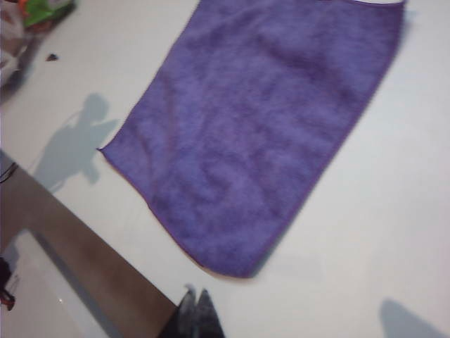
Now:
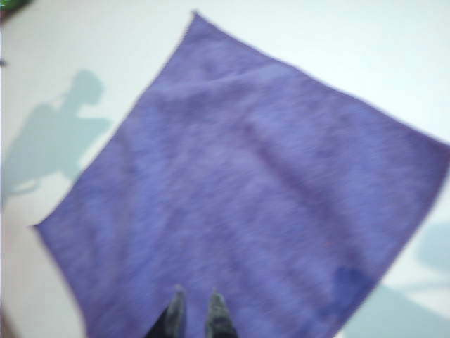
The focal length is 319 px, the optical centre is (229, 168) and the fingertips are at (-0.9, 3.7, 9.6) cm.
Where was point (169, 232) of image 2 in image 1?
[207, 125]
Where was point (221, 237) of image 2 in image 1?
[247, 116]
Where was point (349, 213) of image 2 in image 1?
[340, 67]
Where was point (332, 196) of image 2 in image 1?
[326, 60]
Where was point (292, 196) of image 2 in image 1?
[297, 73]
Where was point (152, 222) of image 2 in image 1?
[193, 122]
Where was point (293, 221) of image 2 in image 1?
[299, 89]
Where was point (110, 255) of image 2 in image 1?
[161, 152]
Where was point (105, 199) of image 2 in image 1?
[154, 120]
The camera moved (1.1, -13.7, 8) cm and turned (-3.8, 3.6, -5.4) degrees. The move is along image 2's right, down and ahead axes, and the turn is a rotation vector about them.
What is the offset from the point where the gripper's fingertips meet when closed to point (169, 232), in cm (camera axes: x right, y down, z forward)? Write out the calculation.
Match in image 1: (207, 125)
Lens distortion: small
With the camera's turn undone = (207, 125) rotated by (3.8, -3.6, 5.4) degrees = (192, 100)
Disparity in y = 100 − 232 = -132 px
Pixels from centre = 100 − 168 = -68 px
Depth = (focal length × move down − pixels from centre × move ahead) ÷ disparity = (319 × (-13.7) − (-68) × 8) ÷ (-132) = (-4370.3 − (-544)) ÷ (-132) = -3826.3 ÷ (-132) = 29.0 cm
Right of the camera = (x − centre x) × depth ÷ focal length = (169 − 229) × 29.0 ÷ 319 = -5.5 cm
Down from the camera = (y − centre y) × depth ÷ focal length = (232 − 168) × 29.0 ÷ 319 = 5.8 cm
From the fingertips = (right, down, depth) − fingertips = (-5.5, 5.8, 29.0) − (-0.9, 3.7, 9.6) = (-4.6, 2.1, 19.4) cm
Between the fingers? no
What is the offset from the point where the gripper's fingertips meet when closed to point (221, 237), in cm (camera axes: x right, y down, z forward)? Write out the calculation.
Match in image 1: (247, 116)
Lens distortion: small
With the camera's turn undone = (247, 116) rotated by (3.8, -3.6, 5.4) degrees = (233, 95)
Disparity in y = 95 − 237 = -142 px
Pixels from centre = 95 − 168 = -73 px
Depth = (focal length × move down − pixels from centre × move ahead) ÷ disparity = (319 × (-13.7) − (-73) × 8) ÷ (-142) = (-4370.3 − (-584)) ÷ (-142) = -3786.3 ÷ (-142) = 26.7 cm
Right of the camera = (x − centre x) × depth ÷ focal length = (221 − 229) × 26.7 ÷ 319 = -0.7 cm
Down from the camera = (y − centre y) × depth ÷ focal length = (237 − 168) × 26.7 ÷ 319 = 5.8 cm
From the fingertips = (right, down, depth) − fingertips = (-0.7, 5.8, 26.7) − (-0.9, 3.7, 9.6) = (0.2, 2.1, 17.1) cm
Between the fingers? no
